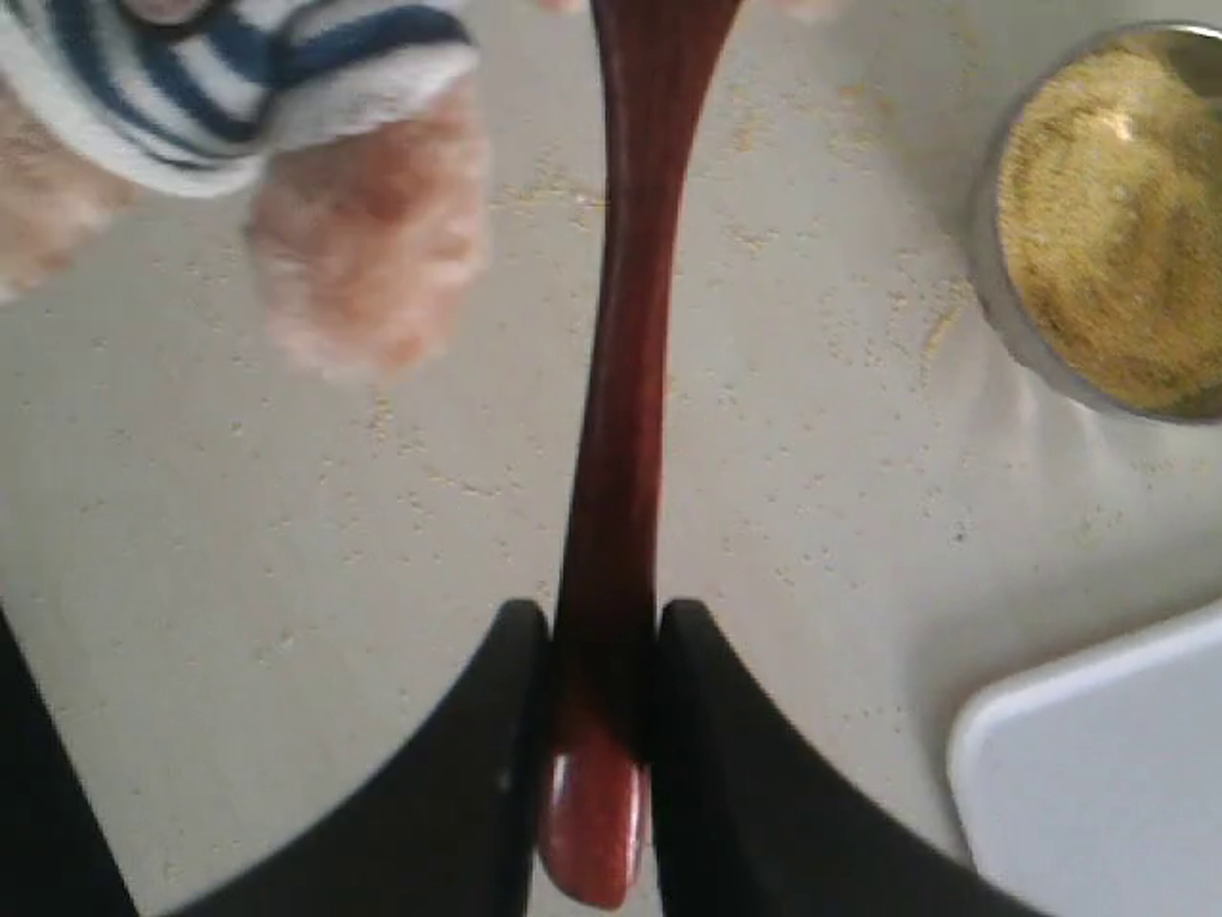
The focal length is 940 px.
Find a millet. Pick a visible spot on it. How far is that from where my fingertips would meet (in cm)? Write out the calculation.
Where the fingertips would meet: pixel (602, 668), depth: about 12.0 cm
Millet: pixel (1127, 211), depth: about 34.9 cm
Forward = object depth - fingertip depth = 34.9 - 12.0 = 22.9 cm
Right of the fingertips: about 19.2 cm
Down from the fingertips: about -10.8 cm
Straight-line distance = sqrt(forward^2 + right^2 + down^2) = sqrt(22.9^2 + 19.2^2 + (-10.8)^2) = 31.8 cm
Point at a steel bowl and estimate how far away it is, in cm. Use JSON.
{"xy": [995, 287], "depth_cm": 33.2}
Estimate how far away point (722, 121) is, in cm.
38.6
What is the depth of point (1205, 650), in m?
0.388
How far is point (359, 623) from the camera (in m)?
0.370
